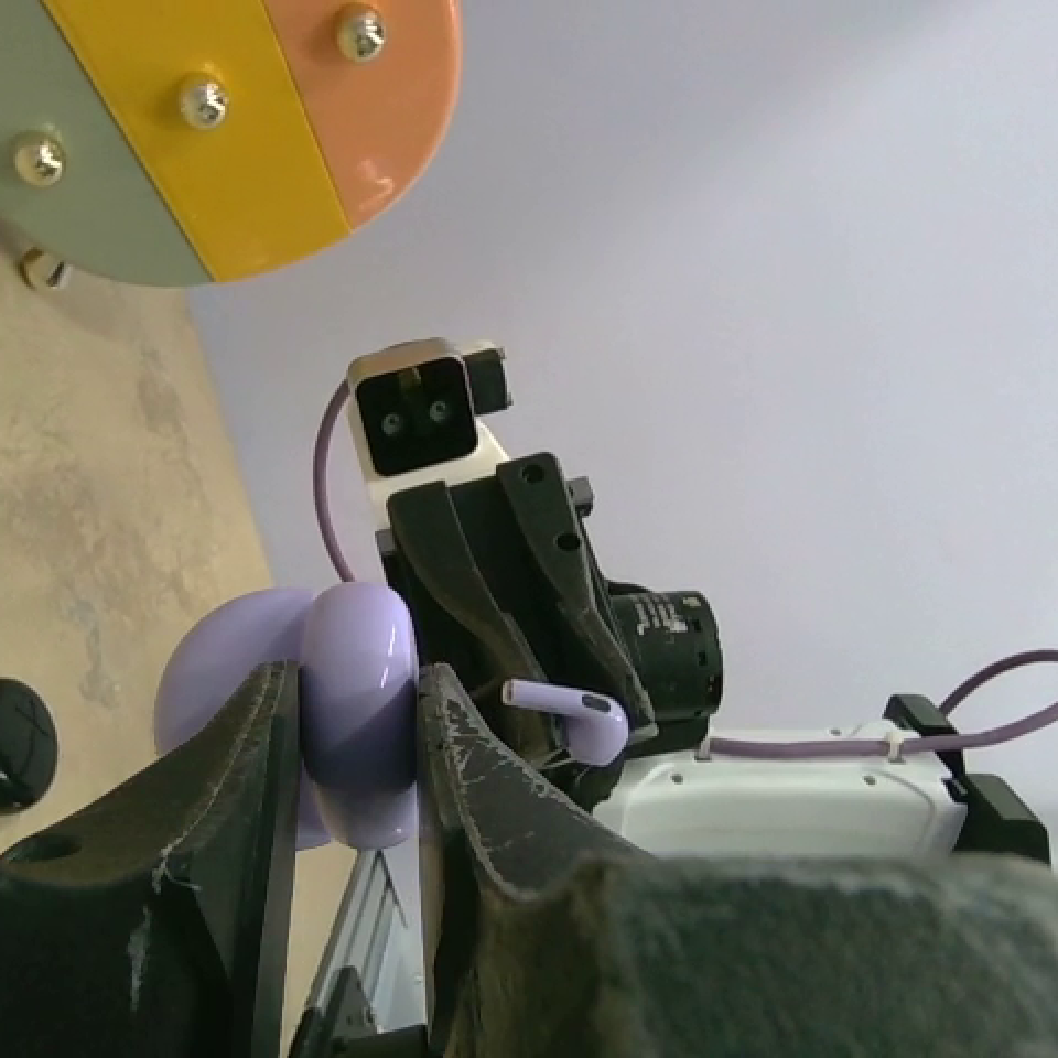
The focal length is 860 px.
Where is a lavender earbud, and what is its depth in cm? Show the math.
Location: (596, 721)
Opposite edges: (537, 683), (621, 751)
Size in the image = sqrt((621 - 537)^2 + (751 - 683)^2) = 108 px
Physical size: about 2.6 cm
Distance from the camera = focal length * physical size / size in the image = 860 * 2.6 / 108 = 20.7 cm
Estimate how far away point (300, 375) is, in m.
0.77
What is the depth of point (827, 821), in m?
0.40
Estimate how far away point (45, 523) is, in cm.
40.8
